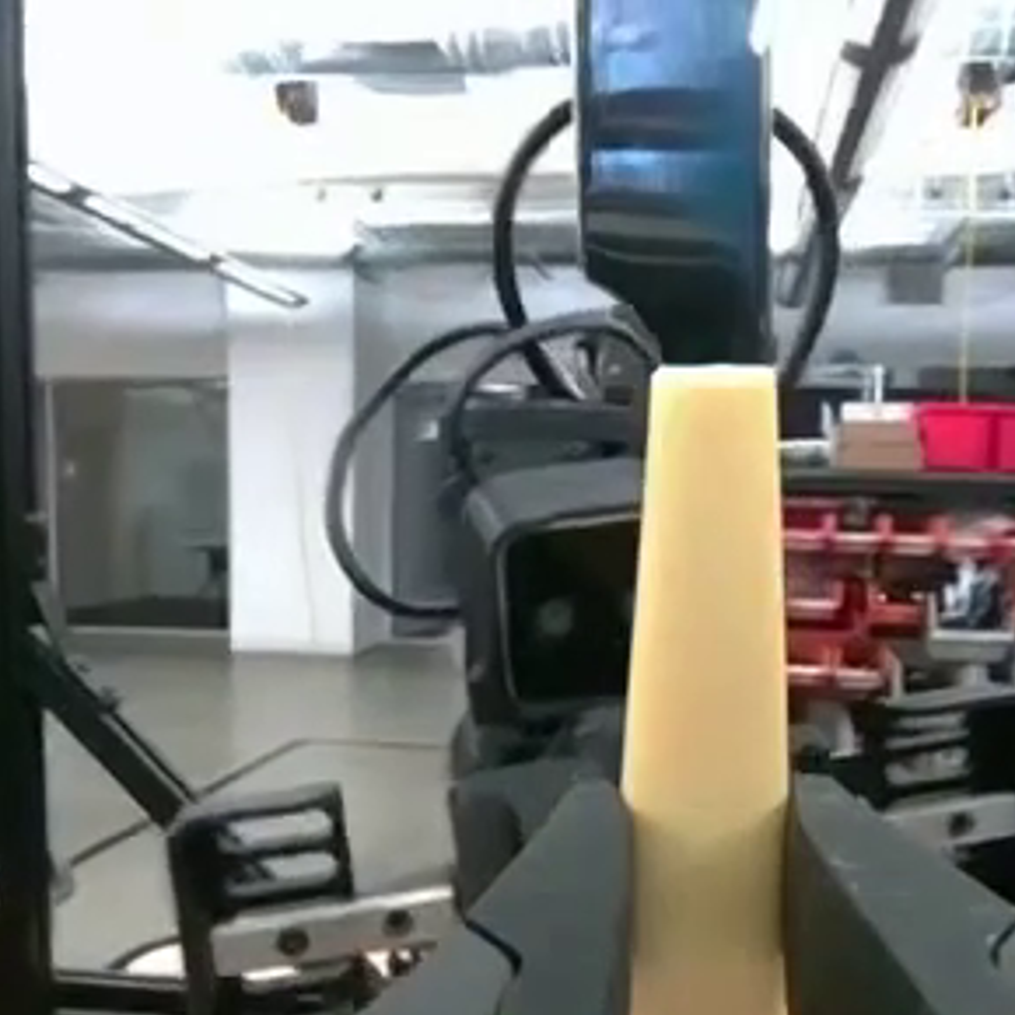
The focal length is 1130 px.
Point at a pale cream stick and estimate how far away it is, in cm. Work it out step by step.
Pixel: (705, 733)
Endpoints: (631, 812), (785, 812)
Size in pixels = 785 − 631 = 154 px
Real size ≈ 1.3 cm
Distance from the camera = focal length × real size / size in pixels = 1130 × 1.3 / 154 = 9.5 cm
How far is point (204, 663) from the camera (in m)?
5.392
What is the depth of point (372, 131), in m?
4.383
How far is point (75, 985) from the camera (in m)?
0.652
